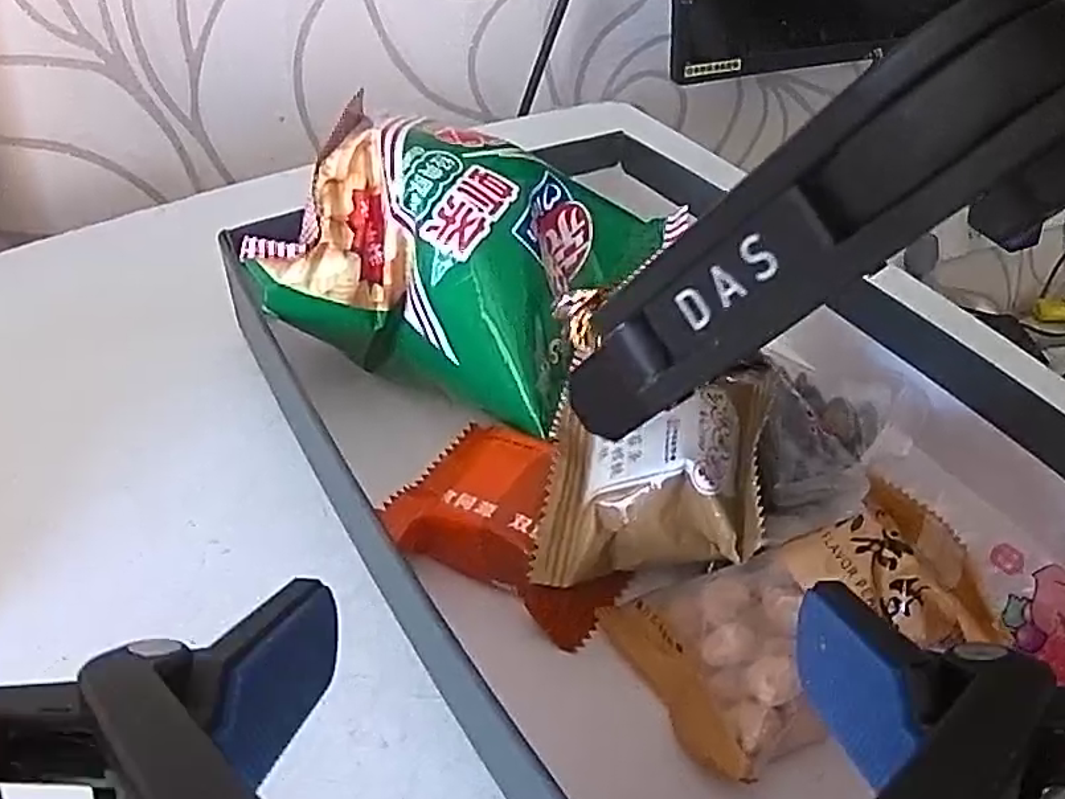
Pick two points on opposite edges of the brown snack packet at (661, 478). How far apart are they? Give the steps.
Physical size ≈ 5.1 cm
Endpoints: (545, 495), (756, 465)
Size in the image = √((756 − 545)² + (495 − 465)²) = 213 px
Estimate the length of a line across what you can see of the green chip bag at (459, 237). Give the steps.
Physical size ≈ 7.7 cm
Endpoints: (400, 375), (502, 141)
Size in the image = √((502 − 400)² + (375 − 141)²) = 255 px
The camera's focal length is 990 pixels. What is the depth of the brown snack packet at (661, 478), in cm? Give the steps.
Distance = focal length × physical size / size in the image = 990 × 5.1 / 213 = 23.7 cm
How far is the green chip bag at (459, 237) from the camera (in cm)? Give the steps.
Distance = focal length × physical size / size in the image = 990 × 7.7 / 255 = 29.9 cm
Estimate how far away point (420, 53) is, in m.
0.593
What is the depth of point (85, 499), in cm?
27.7
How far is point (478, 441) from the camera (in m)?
0.261
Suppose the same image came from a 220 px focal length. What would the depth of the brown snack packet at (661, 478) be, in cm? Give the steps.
Distance = focal length × physical size / size in the image = 220 × 5.1 / 213 = 5.3 cm
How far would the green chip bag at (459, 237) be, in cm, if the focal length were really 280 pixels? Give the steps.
Distance = focal length × physical size / size in the image = 280 × 7.7 / 255 = 8.5 cm
